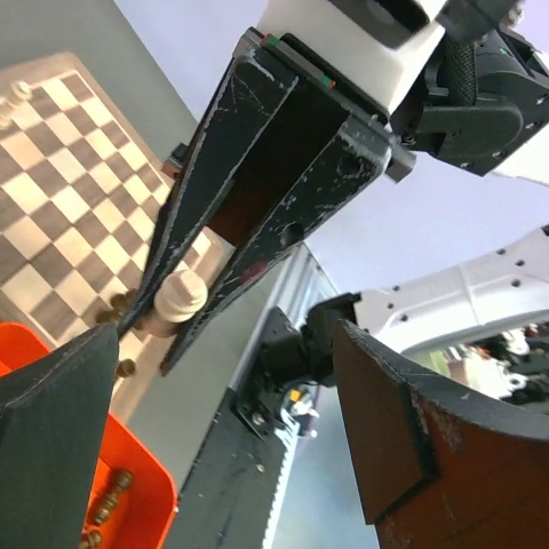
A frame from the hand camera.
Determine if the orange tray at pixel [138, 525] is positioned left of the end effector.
Yes.

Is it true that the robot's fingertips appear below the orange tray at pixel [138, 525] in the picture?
No.

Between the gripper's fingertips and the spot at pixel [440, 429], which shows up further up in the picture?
The gripper's fingertips.

